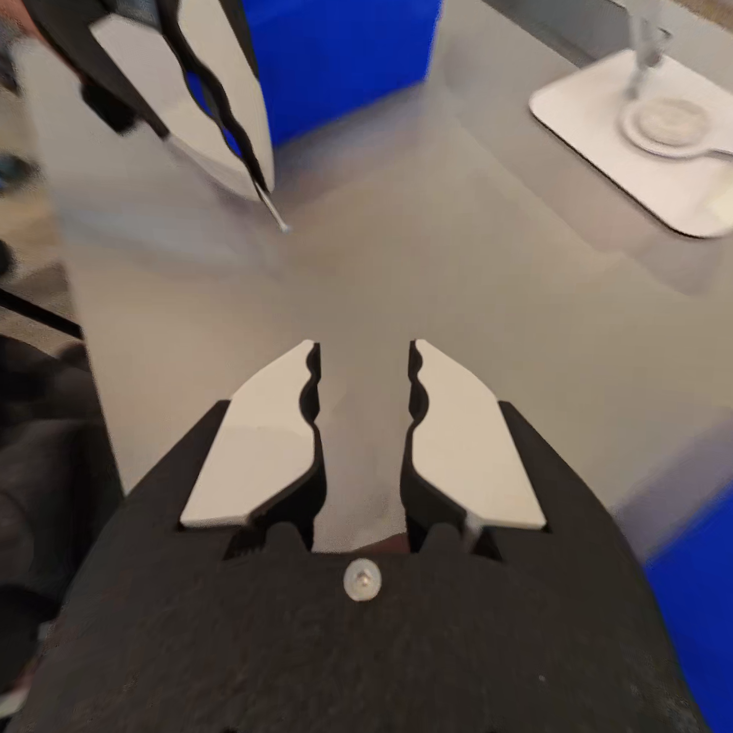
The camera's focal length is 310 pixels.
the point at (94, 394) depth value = 295 mm
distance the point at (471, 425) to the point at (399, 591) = 47 mm
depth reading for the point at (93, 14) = 131 mm
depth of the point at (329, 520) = 208 mm
